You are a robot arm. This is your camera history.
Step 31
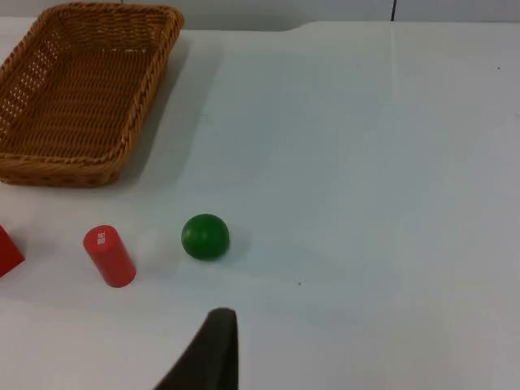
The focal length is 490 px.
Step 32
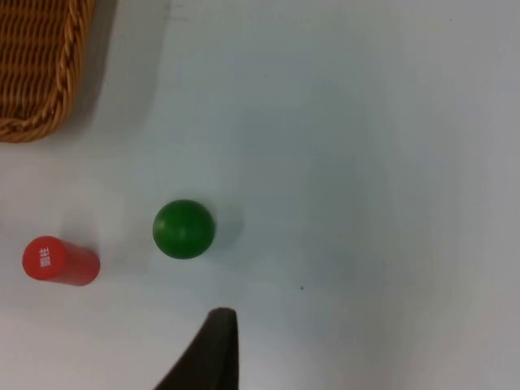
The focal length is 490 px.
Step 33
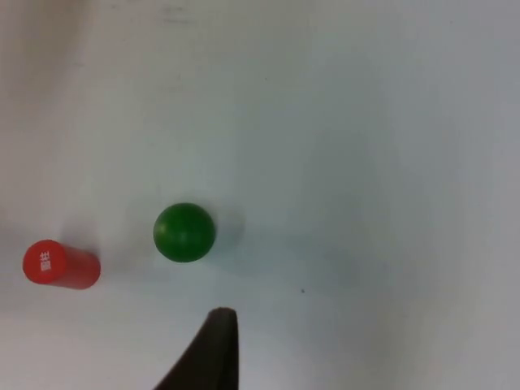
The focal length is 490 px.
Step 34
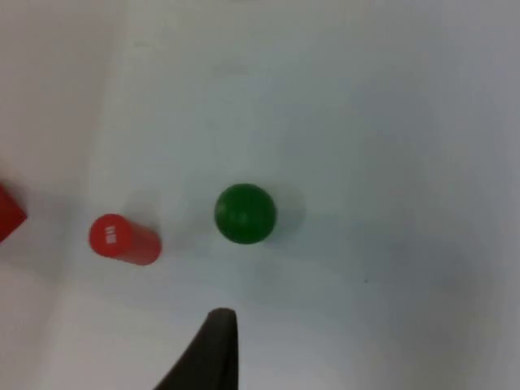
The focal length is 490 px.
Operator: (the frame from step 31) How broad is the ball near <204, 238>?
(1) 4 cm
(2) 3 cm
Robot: 1
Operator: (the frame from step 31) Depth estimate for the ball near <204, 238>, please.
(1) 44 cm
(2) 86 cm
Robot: 1
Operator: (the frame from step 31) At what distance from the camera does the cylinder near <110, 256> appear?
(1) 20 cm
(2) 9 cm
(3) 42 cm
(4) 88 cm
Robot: 3
